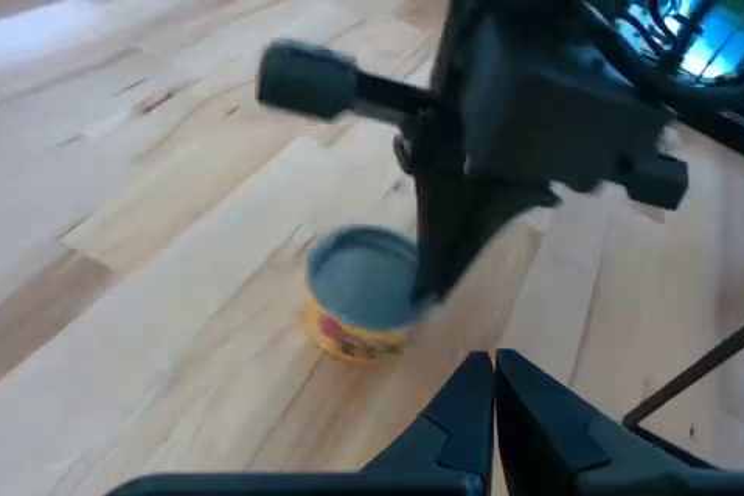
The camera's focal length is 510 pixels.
[request] Compared to 9 cm, is the small can at pixel (359,296) wider? True or false?
[reply] False
[request] Estimate the camera's range to the small can at pixel (359,296). In cm, please. Number only.
[reply] 23.8
